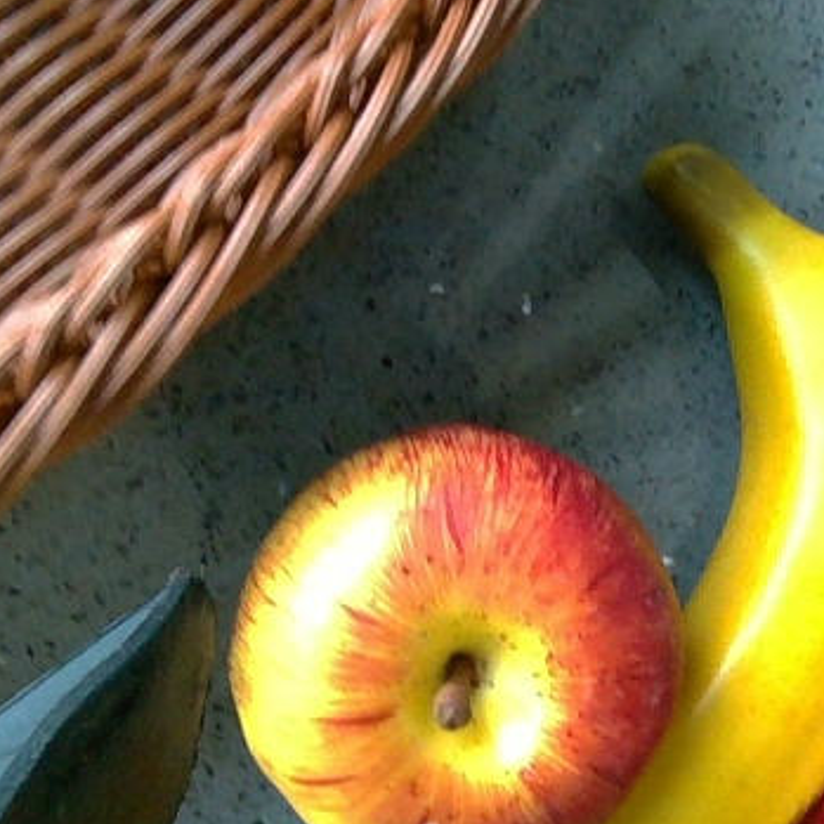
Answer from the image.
Q1. Which side of the table banana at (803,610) is the sorted apple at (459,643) not on, left or right?
A1. right

Q2. If someone slid the table banana farther out on the gripper's same side, would it move right or left as seen by the camera?
A2. right

